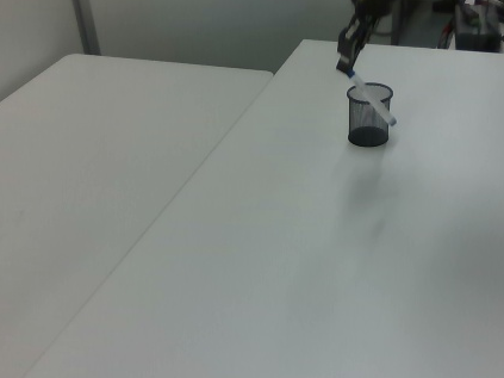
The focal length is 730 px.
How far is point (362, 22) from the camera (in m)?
1.169
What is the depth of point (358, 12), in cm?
116.4
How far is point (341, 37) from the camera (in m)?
1.176
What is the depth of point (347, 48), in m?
1.193
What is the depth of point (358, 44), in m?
1.216
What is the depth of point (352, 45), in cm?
118.4
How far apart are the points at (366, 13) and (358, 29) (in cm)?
2.9
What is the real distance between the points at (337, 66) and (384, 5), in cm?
14.7
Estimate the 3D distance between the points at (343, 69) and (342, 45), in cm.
6.8
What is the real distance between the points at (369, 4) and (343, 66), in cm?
13.3
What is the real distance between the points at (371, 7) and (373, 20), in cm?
6.1
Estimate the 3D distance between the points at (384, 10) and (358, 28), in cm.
4.9
